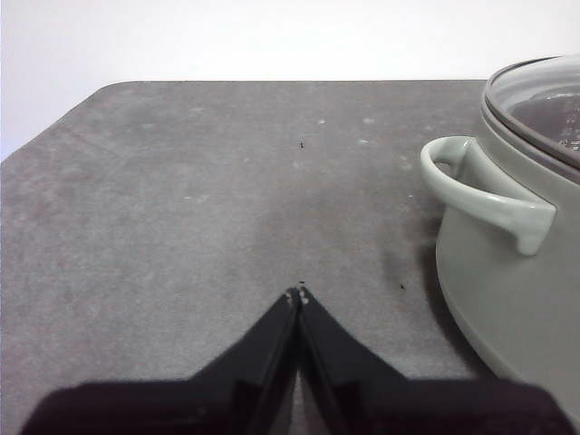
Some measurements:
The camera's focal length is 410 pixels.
Depth of the steamer @ (507, 290) from the viewer?
19.4 centimeters
Depth of the surface at (10, 22) from the viewer?
68.5 centimeters
Depth of the surface at (315, 344) from the viewer?
9.3 centimeters
Depth of the surface at (505, 354) from the viewer?
20.3 centimeters
Depth of the surface at (209, 64) from the viewer?
72.4 centimeters
Depth of the surface at (375, 144) from the viewer?
50.3 centimeters
